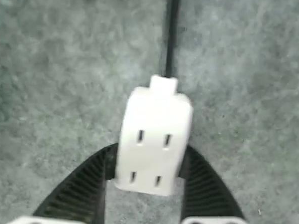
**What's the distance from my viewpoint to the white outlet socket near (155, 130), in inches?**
Looks like 4.1 in.

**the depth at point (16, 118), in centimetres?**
The camera is 11.9 cm from point (16, 118).

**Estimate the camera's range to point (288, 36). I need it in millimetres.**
I'd estimate 103 mm.

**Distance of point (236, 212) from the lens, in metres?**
Somewhere near 0.082 m.

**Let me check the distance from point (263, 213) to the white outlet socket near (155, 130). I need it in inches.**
Around 3.8 in, point to point.

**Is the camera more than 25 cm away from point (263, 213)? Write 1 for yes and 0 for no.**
0

